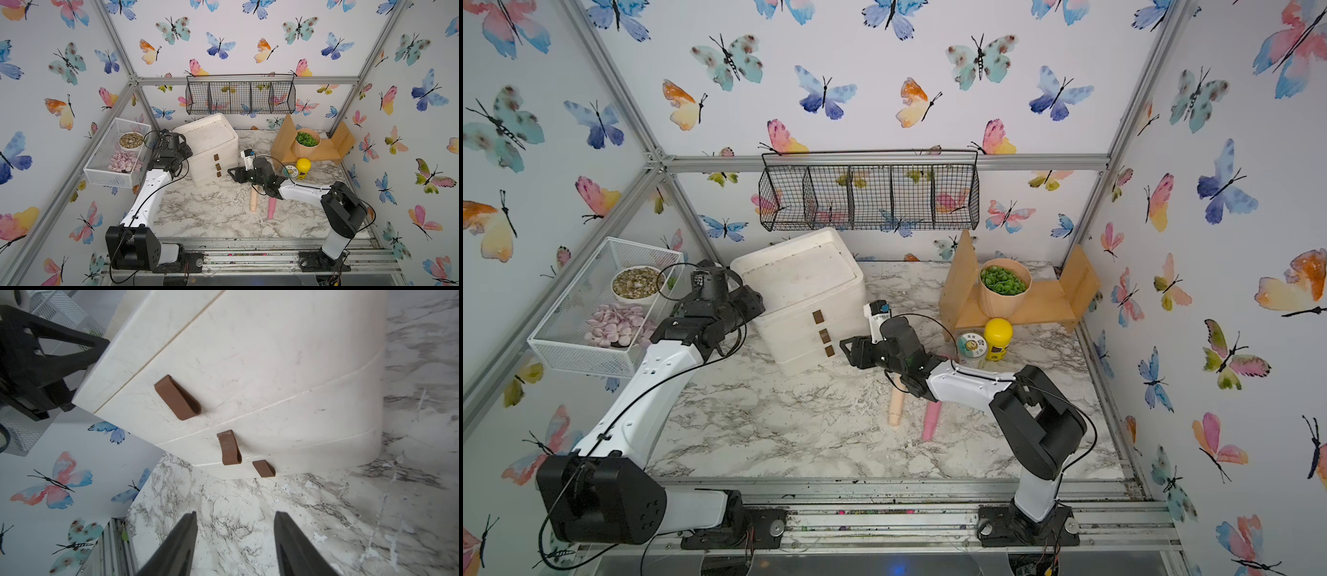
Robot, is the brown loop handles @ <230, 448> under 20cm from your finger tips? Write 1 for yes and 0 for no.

1

